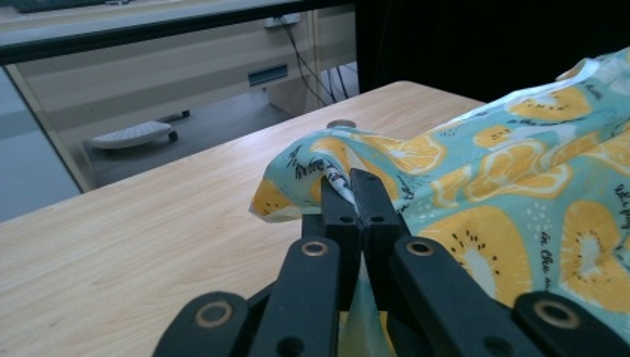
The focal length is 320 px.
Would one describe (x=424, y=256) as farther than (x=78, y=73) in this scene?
No

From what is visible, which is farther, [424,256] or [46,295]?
[46,295]

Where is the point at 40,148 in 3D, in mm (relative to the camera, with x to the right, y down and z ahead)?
(-972, -109, 1132)

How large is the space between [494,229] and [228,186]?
35.1 cm

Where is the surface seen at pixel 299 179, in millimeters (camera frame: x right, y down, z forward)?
(-6, 0, 124)

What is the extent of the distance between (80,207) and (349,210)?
1.490 ft

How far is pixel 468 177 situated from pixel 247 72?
1.487 m

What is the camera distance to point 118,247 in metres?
0.349

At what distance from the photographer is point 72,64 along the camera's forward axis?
1123 millimetres

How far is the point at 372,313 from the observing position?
8.0 cm

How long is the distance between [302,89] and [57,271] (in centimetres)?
162.7

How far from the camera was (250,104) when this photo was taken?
2.233 meters

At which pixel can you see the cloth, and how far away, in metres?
(462, 195), 0.142 metres

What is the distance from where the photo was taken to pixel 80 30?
0.935 meters

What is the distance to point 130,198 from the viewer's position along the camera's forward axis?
1.388ft

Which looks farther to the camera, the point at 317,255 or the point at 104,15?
the point at 104,15

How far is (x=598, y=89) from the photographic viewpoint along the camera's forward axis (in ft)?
0.658

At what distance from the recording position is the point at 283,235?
13.57 inches
